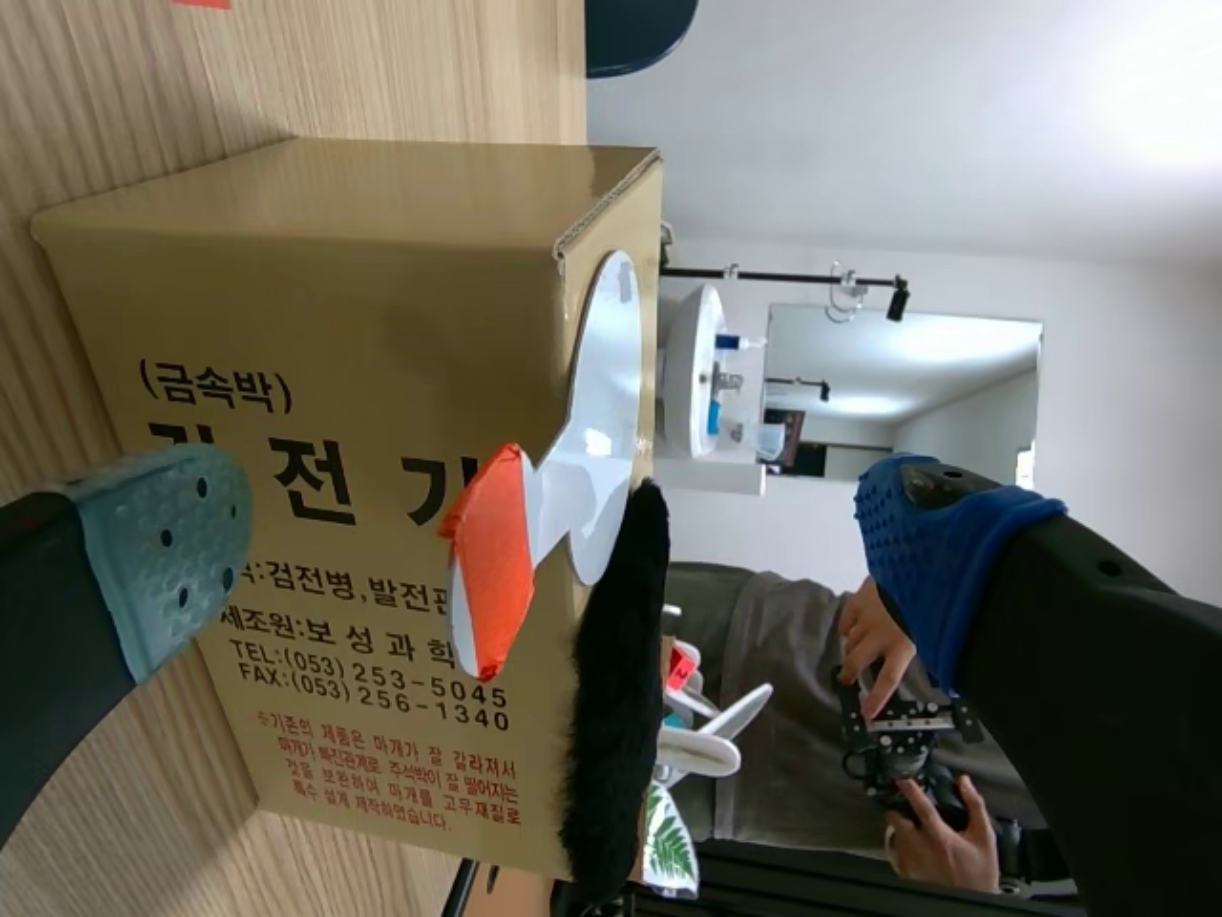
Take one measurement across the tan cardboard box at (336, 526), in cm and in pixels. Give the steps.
Actual span ≈ 18.9 cm
Edge pixels: (326, 822), (350, 142)
Span in the image = √((350 - 326)² + (822 - 142)²) = 680 px
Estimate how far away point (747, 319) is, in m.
2.579
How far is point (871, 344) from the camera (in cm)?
261.1
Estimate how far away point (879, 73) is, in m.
1.544
